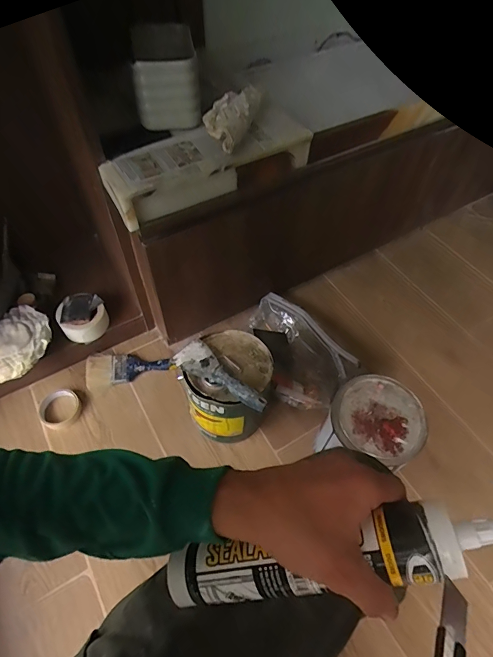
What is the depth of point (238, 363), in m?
0.719
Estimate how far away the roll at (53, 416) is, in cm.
87.5
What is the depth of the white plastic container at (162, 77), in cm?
70.0
